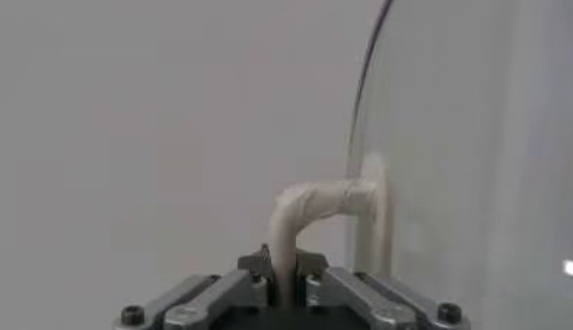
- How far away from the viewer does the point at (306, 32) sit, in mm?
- 508 millimetres
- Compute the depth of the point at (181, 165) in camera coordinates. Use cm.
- 52.5 centimetres
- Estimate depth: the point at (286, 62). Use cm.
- 51.2 centimetres
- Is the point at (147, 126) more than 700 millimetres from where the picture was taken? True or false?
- False
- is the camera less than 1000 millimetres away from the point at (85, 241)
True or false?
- True
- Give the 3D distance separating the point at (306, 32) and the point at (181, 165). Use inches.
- 7.8 inches
